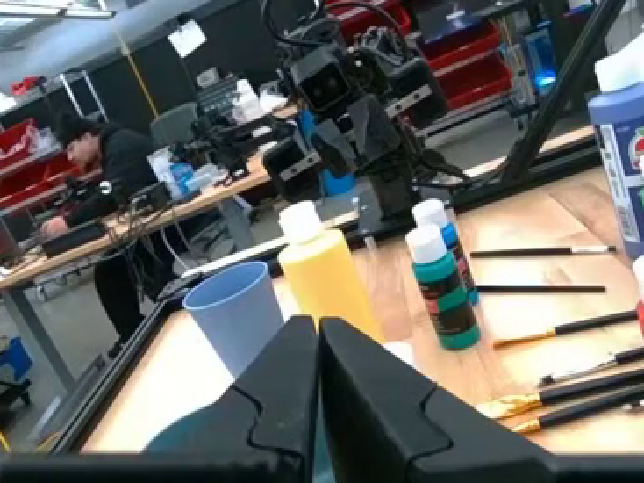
Which lies at the greater depth: the spot at pixel (x=146, y=195) or the spot at pixel (x=57, y=64)?
Options: the spot at pixel (x=146, y=195) | the spot at pixel (x=57, y=64)
the spot at pixel (x=57, y=64)
Which lies at the greater depth: the spot at pixel (x=543, y=46) or the spot at pixel (x=425, y=373)?
Options: the spot at pixel (x=425, y=373) | the spot at pixel (x=543, y=46)
the spot at pixel (x=543, y=46)
Which lies at the greater depth: the spot at pixel (x=50, y=241) or the spot at pixel (x=37, y=39)?
Options: the spot at pixel (x=50, y=241) | the spot at pixel (x=37, y=39)
the spot at pixel (x=37, y=39)
What's the depth to the spot at pixel (x=458, y=125)?
Options: 4.5m | 3.2m
4.5m
What is the Euclidean distance between the spot at pixel (x=37, y=39) and the spot at pixel (x=50, y=241)?
Options: 4.9m | 3.2m
3.2m
